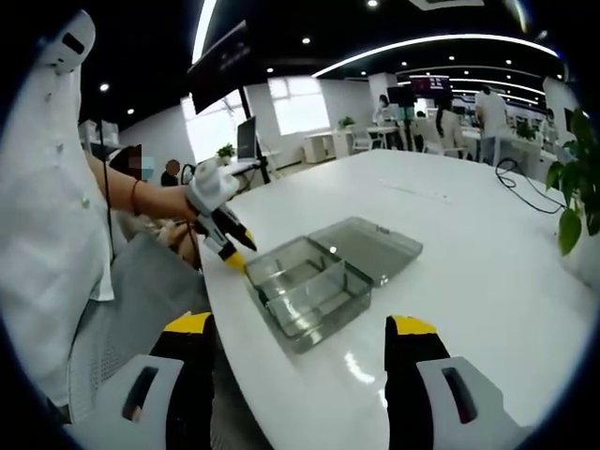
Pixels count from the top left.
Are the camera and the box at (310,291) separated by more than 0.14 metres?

Yep.

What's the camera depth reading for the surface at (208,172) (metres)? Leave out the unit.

0.258

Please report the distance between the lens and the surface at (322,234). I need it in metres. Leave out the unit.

0.351

